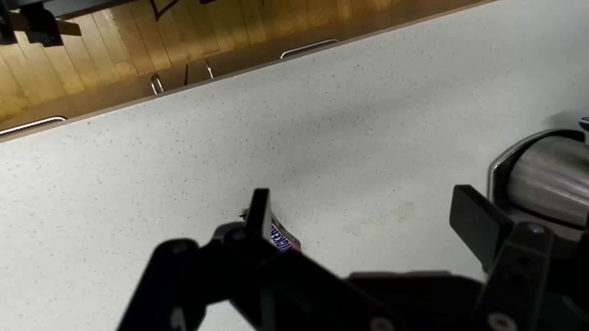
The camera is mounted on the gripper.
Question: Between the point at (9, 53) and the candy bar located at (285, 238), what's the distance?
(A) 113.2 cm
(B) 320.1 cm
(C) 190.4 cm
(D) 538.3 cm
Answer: A

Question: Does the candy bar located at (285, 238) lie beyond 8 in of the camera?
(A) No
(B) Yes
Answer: B

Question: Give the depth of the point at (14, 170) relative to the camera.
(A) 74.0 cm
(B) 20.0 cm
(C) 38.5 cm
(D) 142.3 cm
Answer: C

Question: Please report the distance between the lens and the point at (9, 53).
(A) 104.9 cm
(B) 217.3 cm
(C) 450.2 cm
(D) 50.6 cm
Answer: A

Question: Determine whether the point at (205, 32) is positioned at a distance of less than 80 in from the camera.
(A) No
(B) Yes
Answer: B

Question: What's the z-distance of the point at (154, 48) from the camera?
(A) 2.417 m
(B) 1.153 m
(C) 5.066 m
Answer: B

